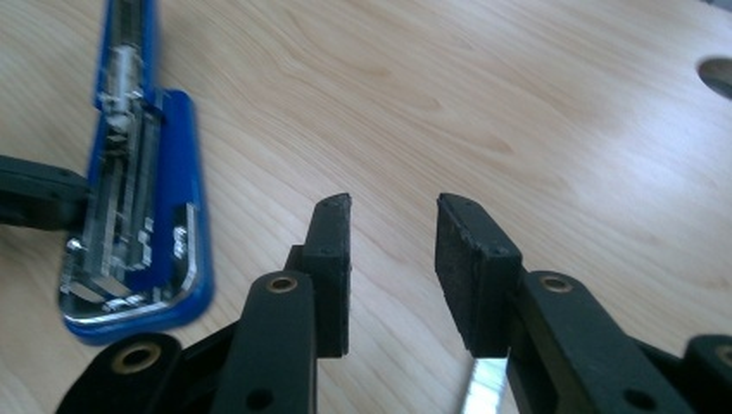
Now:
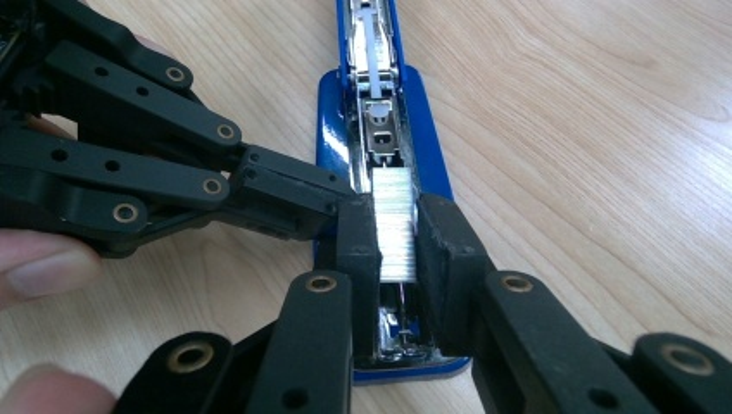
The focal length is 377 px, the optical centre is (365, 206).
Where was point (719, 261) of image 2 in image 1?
[416, 208]
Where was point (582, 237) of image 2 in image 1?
[312, 204]
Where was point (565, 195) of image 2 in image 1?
[303, 175]
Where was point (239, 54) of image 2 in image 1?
[39, 95]
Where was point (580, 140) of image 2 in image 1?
[322, 133]
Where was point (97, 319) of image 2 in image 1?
out of view
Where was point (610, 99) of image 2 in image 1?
[350, 101]
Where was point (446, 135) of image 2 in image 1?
[212, 141]
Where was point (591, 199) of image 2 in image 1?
[324, 175]
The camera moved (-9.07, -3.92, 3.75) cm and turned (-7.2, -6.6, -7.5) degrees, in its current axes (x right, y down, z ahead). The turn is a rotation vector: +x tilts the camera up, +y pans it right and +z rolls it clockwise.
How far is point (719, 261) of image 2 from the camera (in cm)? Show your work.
In image 1: (416, 208)
Lens distortion: small
With the camera's turn undone = (416, 208) rotated by (7.2, 6.6, 7.5) degrees = (464, 170)
Parallax in x = 464 - 719 = -255 px
Pixels from centre = 464 - 365 = 99 px
Depth = (focal length * move right - pixels from centre * move ahead) / parallax = (377 * (-9.07) - 99 * 3.75) / (-255) = (-3419.39 - 371.25) / (-255) = -3790.64 / (-255) = 14.9 cm
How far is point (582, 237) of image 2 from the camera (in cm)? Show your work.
In image 1: (312, 204)
Lens distortion: small
With the camera's turn undone = (312, 204) rotated by (7.2, 6.6, 7.5) degrees = (359, 153)
Parallax in x = 359 - 582 = -223 px
Pixels from centre = 359 - 365 = -6 px
Depth = (focal length * move right - pixels from centre * move ahead) / parallax = (377 * (-9.07) - (-6) * 3.75) / (-223) = (-3419.39 - (-22.5)) / (-223) = -3396.89 / (-223) = 15.2 cm
